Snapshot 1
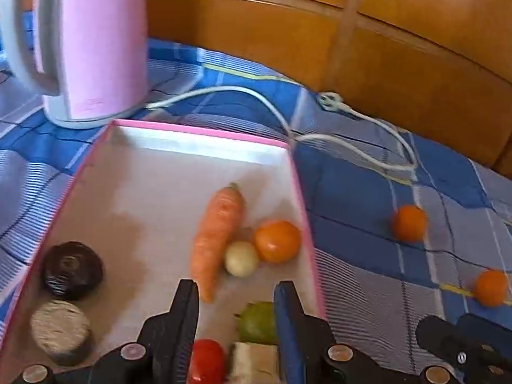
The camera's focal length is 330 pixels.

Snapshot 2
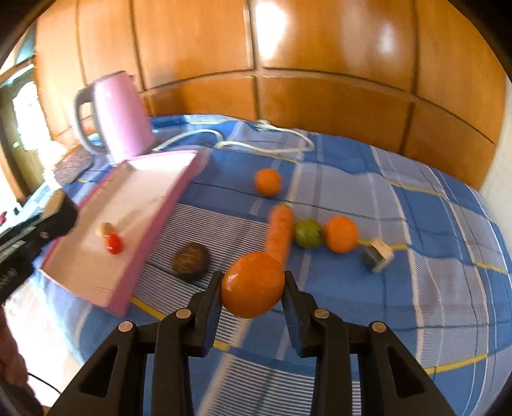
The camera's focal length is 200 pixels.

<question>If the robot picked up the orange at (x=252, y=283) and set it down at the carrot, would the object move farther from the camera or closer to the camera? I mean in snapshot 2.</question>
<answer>Farther</answer>
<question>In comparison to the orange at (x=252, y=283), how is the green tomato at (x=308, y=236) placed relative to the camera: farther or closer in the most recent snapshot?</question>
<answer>Farther</answer>
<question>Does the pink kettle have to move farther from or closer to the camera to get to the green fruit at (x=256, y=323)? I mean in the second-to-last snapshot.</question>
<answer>Closer</answer>
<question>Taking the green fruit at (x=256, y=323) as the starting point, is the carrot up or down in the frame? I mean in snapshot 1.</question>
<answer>Up</answer>
